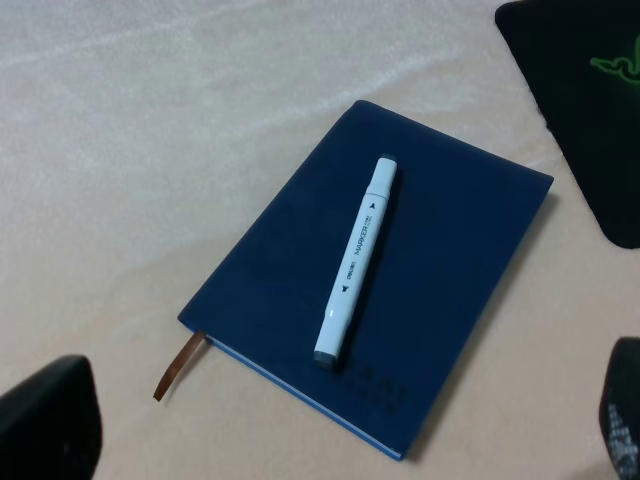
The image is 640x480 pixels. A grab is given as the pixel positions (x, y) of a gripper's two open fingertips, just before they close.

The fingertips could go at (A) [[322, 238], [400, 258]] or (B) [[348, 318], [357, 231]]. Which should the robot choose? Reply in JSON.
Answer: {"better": "A", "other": "too_narrow"}

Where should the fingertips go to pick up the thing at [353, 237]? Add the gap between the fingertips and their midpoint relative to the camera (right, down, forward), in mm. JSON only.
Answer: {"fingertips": [[330, 245], [389, 260]], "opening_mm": 38, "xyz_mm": [21, 6, 375]}

